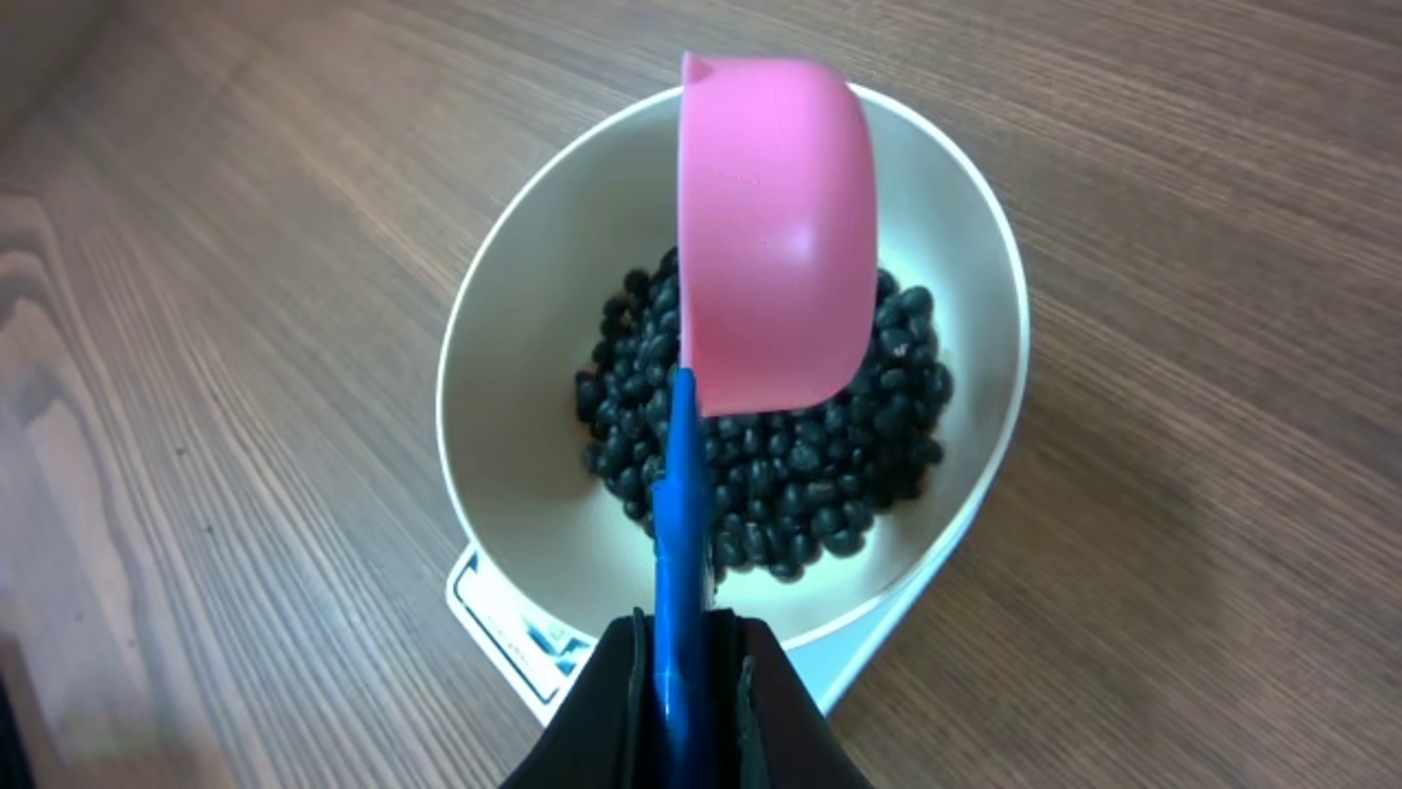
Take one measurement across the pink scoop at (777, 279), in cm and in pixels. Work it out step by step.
Actual span: about 6.6 cm
Edge pixels: (777, 60), (777, 408)
Span in the image = 408 - 60 = 348 px
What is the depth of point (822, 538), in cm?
22.2
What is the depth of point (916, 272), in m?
0.22
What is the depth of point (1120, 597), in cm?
22.4
